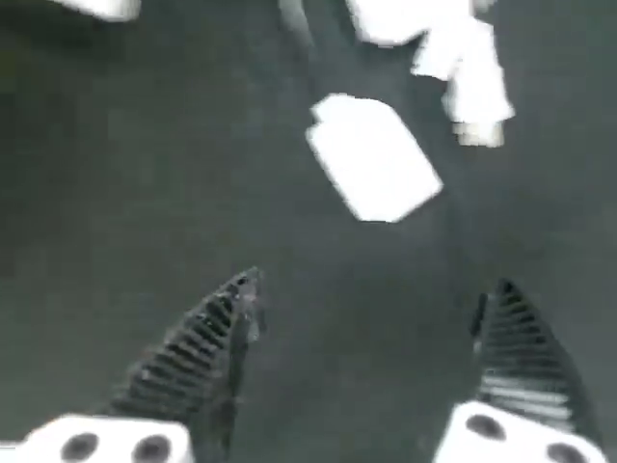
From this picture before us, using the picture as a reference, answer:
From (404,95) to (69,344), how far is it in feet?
0.676

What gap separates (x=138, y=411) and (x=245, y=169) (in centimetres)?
14.2

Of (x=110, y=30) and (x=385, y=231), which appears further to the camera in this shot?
(x=385, y=231)

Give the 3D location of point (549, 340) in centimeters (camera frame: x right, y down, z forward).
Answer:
(5.3, 2.4, 9.4)

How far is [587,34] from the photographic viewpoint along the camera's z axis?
0.691 feet

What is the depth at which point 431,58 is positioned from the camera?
0.646 ft

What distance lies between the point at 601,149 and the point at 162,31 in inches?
8.82

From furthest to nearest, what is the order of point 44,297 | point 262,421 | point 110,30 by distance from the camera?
point 262,421 → point 44,297 → point 110,30

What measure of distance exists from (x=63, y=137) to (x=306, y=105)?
0.358 feet

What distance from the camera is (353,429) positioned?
0.852 feet

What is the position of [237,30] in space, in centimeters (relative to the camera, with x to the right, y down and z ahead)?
(-2.8, -8.5, 19.1)

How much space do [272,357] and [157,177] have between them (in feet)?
0.369

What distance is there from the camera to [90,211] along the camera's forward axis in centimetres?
20.5

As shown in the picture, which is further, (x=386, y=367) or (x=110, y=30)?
(x=386, y=367)

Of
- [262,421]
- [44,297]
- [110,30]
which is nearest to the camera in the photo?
[110,30]

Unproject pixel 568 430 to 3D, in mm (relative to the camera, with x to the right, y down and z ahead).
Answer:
(45, 35, 74)

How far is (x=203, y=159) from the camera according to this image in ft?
0.671

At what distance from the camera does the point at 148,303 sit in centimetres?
22.1

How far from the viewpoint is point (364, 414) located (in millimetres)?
258

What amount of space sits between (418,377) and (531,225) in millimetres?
106

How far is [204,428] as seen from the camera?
8.0cm

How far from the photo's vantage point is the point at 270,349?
238 millimetres

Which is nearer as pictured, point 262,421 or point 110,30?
point 110,30
